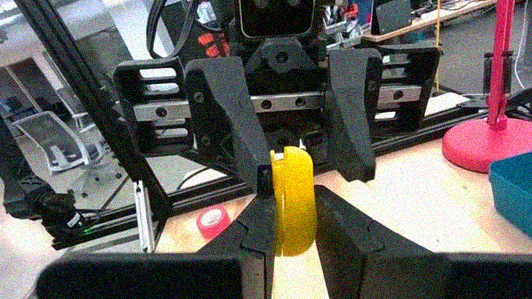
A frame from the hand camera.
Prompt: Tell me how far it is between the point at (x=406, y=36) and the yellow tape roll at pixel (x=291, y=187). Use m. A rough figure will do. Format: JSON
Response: {"estimate_m": 2.5}

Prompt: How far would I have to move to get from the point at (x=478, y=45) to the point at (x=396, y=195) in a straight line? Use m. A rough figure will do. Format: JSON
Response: {"estimate_m": 4.0}

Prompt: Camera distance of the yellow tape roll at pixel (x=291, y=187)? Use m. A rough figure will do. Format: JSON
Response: {"estimate_m": 0.1}

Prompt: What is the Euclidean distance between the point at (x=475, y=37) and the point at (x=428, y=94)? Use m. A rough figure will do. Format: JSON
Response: {"estimate_m": 4.6}

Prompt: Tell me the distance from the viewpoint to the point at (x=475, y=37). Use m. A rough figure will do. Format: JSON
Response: {"estimate_m": 3.6}

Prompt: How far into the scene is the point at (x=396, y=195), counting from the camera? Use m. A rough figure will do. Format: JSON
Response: {"estimate_m": 0.4}

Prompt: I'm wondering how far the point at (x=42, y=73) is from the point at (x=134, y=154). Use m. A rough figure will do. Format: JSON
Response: {"estimate_m": 4.9}

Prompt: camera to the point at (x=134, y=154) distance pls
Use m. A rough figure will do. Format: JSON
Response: {"estimate_m": 0.5}

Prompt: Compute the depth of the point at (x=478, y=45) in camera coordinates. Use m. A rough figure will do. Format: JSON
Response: {"estimate_m": 3.3}

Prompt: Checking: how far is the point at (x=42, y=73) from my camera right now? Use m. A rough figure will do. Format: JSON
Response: {"estimate_m": 4.1}

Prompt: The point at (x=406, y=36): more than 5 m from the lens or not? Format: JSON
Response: {"estimate": false}

